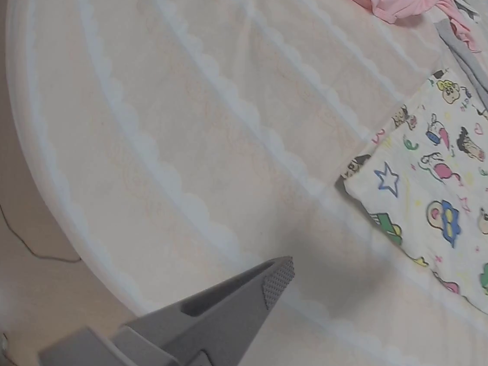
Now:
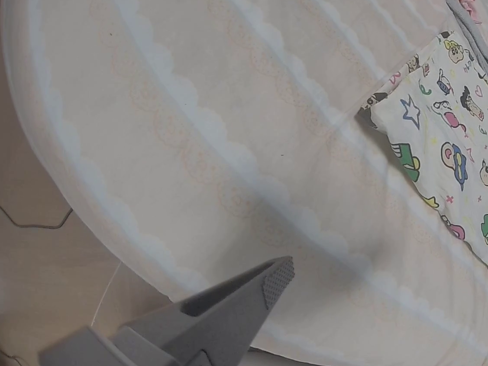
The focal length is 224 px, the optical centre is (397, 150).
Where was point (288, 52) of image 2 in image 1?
[264, 127]
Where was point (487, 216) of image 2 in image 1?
[487, 265]
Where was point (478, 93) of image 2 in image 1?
[478, 131]
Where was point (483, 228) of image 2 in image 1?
[482, 279]
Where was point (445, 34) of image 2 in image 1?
[439, 74]
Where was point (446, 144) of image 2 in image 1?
[432, 203]
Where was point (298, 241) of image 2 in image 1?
[281, 310]
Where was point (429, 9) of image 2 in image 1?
[420, 49]
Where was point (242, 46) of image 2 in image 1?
[219, 128]
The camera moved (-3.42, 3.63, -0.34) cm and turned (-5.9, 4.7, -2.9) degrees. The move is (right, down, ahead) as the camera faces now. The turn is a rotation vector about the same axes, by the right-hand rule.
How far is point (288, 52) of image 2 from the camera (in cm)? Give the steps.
In image 1: (264, 127)
Lens distortion: too large to triangulate
Estimated depth ≈ 15.8 cm
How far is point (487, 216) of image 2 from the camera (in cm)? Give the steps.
In image 1: (487, 265)
Lens distortion: too large to triangulate
Estimated depth ≈ 27.8 cm
